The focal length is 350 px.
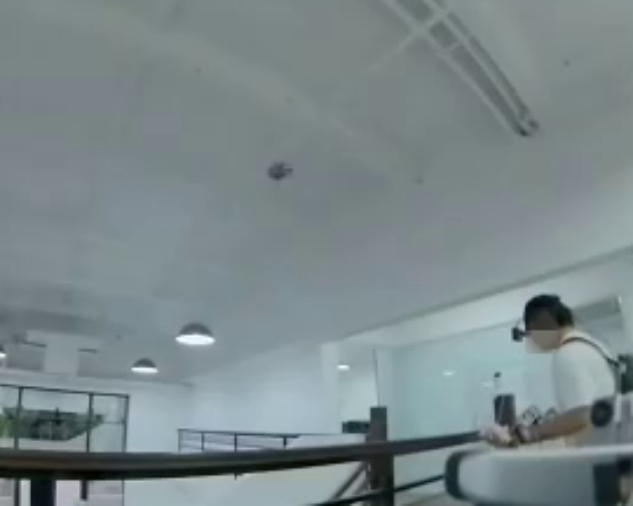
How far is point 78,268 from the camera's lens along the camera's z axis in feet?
15.077

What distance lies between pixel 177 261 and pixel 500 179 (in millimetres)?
4122

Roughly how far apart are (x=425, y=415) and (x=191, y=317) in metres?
4.515

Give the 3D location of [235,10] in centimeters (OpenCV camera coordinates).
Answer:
(-48.7, -166.2, 223.7)

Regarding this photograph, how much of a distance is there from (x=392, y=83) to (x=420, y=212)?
4.764ft

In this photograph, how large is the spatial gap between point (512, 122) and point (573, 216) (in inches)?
36.98

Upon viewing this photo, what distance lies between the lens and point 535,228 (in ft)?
9.900

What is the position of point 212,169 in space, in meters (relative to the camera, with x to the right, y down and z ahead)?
(-1.031, -0.869, 3.546)

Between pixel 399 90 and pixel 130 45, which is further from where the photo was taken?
pixel 399 90

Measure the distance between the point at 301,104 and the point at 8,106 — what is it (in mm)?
2500

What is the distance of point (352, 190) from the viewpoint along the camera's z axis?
4097 millimetres

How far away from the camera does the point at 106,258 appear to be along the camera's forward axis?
4532 millimetres

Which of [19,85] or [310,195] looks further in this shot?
[310,195]

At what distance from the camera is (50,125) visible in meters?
2.663

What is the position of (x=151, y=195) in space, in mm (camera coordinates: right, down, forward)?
(-1787, -691, 3708)

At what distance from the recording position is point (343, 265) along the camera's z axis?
14.742 ft

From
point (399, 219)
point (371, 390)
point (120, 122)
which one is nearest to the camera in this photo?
point (120, 122)

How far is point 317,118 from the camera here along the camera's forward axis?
316.9 centimetres

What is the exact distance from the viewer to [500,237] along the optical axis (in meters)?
3.249

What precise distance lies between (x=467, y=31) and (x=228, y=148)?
219.1cm

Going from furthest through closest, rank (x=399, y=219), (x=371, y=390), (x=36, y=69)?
(x=371, y=390) → (x=399, y=219) → (x=36, y=69)

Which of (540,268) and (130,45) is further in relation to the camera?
(540,268)

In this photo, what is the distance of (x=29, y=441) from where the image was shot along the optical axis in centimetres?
429.2
